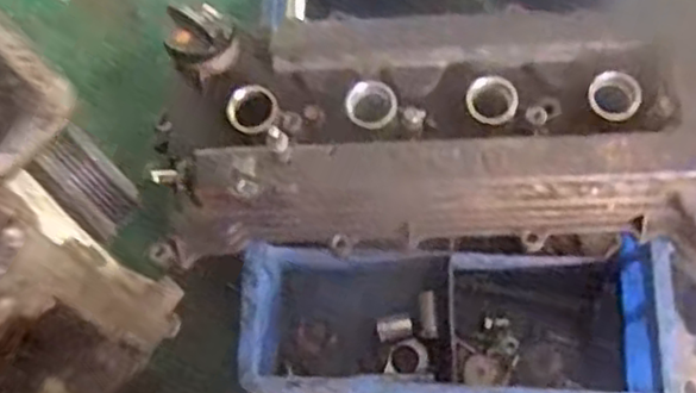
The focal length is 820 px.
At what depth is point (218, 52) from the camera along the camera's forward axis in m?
0.607

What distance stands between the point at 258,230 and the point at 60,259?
274 mm

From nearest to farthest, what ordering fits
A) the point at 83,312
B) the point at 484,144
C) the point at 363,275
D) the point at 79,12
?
the point at 83,312
the point at 484,144
the point at 363,275
the point at 79,12

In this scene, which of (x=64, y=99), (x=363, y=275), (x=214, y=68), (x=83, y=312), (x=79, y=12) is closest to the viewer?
(x=64, y=99)

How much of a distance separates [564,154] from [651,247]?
116mm

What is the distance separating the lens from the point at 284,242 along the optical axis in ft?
2.075

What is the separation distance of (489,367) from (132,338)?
1.113 feet

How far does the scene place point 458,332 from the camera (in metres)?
0.676

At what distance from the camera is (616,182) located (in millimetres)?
561

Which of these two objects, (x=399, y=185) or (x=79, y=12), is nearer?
(x=399, y=185)

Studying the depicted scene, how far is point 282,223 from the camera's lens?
62.2 cm

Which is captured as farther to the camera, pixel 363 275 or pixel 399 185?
pixel 363 275

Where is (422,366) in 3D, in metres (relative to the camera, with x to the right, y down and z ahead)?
(0.061, 0.138, 0.680)

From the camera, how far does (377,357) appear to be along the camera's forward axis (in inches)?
26.96

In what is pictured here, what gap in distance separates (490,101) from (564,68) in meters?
0.060

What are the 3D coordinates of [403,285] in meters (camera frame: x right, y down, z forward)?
(0.046, 0.073, 0.680)

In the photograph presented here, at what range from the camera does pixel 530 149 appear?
0.555 meters

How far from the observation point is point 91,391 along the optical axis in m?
0.582

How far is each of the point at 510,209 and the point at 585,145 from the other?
0.223 feet

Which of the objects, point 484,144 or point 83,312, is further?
point 484,144

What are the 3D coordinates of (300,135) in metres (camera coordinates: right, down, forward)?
(-0.035, -0.045, 0.608)

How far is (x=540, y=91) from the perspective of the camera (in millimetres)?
602

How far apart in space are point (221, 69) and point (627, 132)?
0.982 ft
